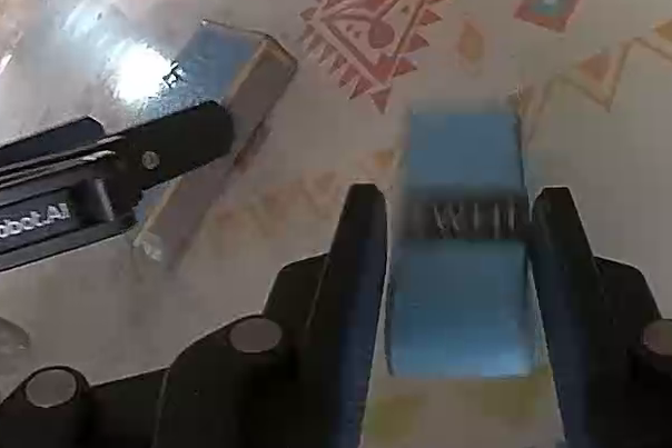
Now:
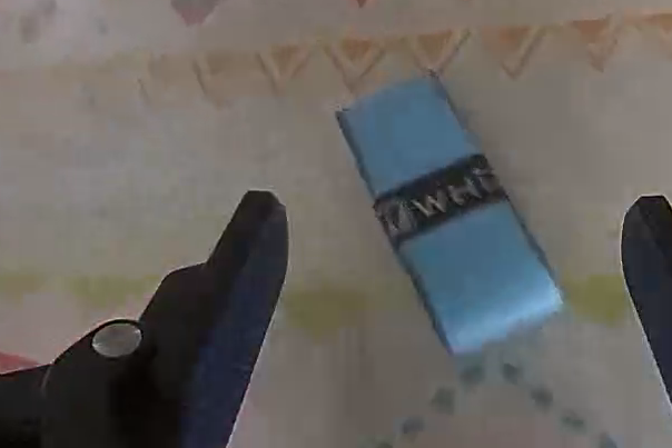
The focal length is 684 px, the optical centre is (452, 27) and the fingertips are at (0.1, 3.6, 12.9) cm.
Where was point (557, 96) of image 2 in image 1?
[572, 150]
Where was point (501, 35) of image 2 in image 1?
[510, 102]
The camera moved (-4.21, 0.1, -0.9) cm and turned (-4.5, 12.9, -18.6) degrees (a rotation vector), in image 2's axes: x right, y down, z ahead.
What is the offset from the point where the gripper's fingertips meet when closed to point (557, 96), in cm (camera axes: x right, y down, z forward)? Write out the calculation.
In image 1: (572, 150)
Lens distortion: small
Without the rotation = (572, 150) rotated by (4.5, -12.9, 18.6) degrees = (383, 102)
Parallax in x = 383 - 557 = -174 px
Pixels from centre = 383 - 452 = -69 px
Depth = (focal length × move right - pixels from centre × move ahead) / parallax = (684 × (-4.21) - (-69) × (-0.9)) / (-174) = (-2879.64 - 62.1) / (-174) = -2941.74 / (-174) = 16.9 cm
Right of the camera = (x - centre x) × depth / focal length = (557 - 452) × 16.9 / 684 = 2.6 cm
Down from the camera = (y - centre y) × depth / focal length = (96 - 27) × 16.9 / 684 = 1.7 cm
From the fingertips = (right, down, depth) - fingertips = (2.6, 1.7, 16.9) - (0.1, 3.6, 12.9) = (2.5, -1.9, 4.0) cm
If I closed now, would that point be between the fingertips? no
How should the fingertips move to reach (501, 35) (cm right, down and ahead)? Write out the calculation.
In image 1: (510, 102)
Lens distortion: small
Without the rotation = (510, 102) rotated by (4.5, -12.9, 18.6) degrees = (339, 39)
Parallax in x = 339 - 501 = -162 px
Pixels from centre = 339 - 452 = -113 px
Depth = (focal length × move right - pixels from centre × move ahead) / parallax = (684 × (-4.21) - (-113) × (-0.9)) / (-162) = (-2879.64 - 101.7) / (-162) = -2981.34 / (-162) = 18.4 cm
Right of the camera = (x - centre x) × depth / focal length = (501 - 452) × 18.4 / 684 = 1.3 cm
Down from the camera = (y - centre y) × depth / focal length = (35 - 27) × 18.4 / 684 = 0.2 cm
From the fingertips = (right, down, depth) - fingertips = (1.3, 0.2, 18.4) - (0.1, 3.6, 12.9) = (1.2, -3.4, 5.5) cm
If I closed now, would that point be between the fingertips? no
